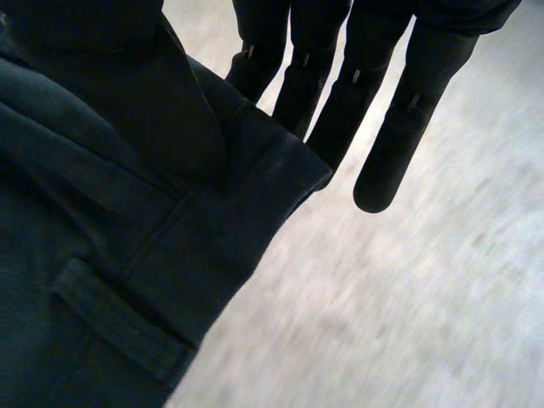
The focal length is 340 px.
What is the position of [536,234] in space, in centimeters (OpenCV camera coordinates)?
(42.2, 5.2, 52.2)

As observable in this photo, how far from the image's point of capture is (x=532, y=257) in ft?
1.677

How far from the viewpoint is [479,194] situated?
0.551 m

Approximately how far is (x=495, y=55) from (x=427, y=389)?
1.981 ft

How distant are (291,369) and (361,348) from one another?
107 mm

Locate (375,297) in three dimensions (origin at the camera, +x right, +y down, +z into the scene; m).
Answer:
(0.162, 0.148, 0.510)

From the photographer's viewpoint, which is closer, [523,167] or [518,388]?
[518,388]

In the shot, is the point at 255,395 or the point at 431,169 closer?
the point at 255,395

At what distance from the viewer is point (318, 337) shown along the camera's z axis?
0.497 m

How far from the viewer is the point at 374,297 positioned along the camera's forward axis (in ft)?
1.674

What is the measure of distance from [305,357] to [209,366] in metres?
0.142

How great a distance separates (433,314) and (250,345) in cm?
27.7

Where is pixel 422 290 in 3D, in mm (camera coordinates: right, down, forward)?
(234, 136, 509)

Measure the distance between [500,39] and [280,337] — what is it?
27.09 inches

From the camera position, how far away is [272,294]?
52.0 centimetres

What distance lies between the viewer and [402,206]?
553mm

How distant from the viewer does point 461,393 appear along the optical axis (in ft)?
1.507

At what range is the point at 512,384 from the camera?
18.00 inches

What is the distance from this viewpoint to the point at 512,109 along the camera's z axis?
1.951 ft

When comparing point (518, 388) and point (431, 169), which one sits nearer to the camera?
point (518, 388)

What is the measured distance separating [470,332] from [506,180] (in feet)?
0.849
